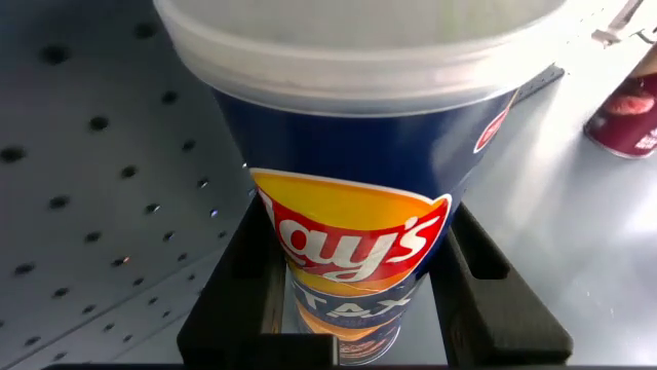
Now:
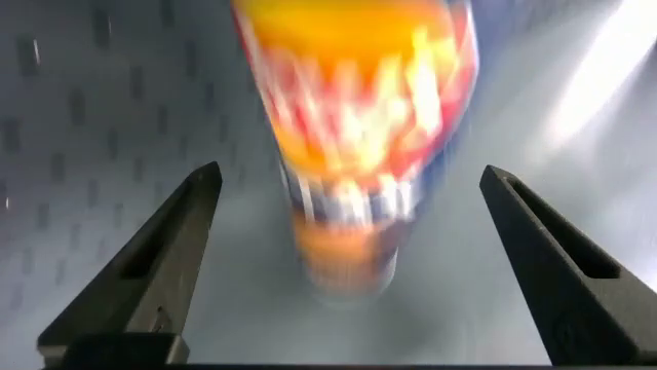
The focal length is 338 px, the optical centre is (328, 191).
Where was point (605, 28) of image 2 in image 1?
[541, 117]
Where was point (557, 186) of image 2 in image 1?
[526, 264]
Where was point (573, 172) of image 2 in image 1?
[537, 249]
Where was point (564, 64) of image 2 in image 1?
[514, 148]
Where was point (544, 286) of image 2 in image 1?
on the gripper
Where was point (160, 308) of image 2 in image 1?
on the gripper
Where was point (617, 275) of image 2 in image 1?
on the gripper
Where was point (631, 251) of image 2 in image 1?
[598, 324]
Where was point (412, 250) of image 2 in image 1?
[403, 337]
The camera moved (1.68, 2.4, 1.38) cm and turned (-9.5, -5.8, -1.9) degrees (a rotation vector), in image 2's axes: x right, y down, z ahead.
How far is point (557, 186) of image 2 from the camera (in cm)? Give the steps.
In image 1: (526, 264)
Lens distortion: small
Corrected for the turn = (526, 264) rotated by (9.5, 5.8, 1.9) degrees = (568, 217)
Parallax in y = 217 - 186 = 31 px
Pixels from centre = 217 - 191 = 26 px
Depth = (focal length · move down - pixels from centre · move ahead) / parallax = (338 · 2.4 - 26 · 1.38) / 31 = (811.2 - 35.88) / 31 = 775.32 / 31 = 25.0 cm
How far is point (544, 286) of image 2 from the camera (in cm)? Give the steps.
In image 1: it moves with the camera, so can't triangulate
Estimated depth ≈ 9.2 cm
